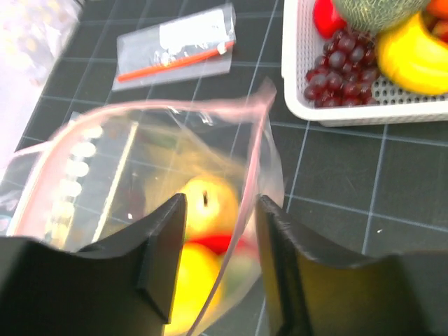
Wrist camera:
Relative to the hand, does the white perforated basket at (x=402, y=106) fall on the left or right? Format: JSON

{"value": "right"}

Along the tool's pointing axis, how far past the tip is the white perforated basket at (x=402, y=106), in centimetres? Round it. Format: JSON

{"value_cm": 14}

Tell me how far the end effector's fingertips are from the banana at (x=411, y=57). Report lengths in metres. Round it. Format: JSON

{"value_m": 0.32}

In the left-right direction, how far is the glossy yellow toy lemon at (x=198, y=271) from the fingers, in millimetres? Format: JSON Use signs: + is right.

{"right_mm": -21}

